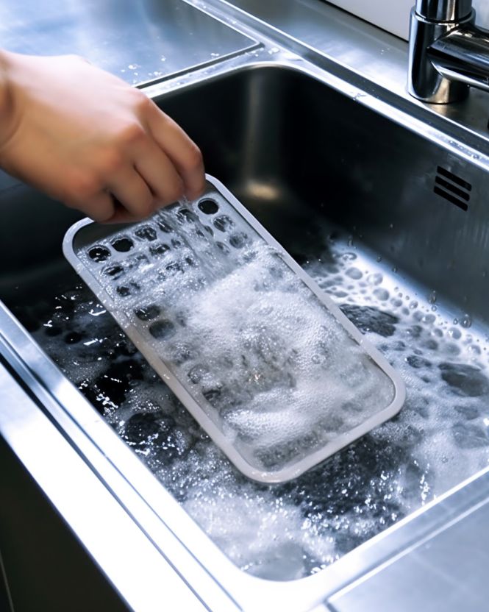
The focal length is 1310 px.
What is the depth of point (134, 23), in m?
1.21
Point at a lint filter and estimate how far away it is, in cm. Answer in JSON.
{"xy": [237, 334], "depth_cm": 99.8}
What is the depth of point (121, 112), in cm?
87.8
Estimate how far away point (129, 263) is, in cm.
106.0
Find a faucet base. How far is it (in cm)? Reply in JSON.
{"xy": [425, 67], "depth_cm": 104.4}
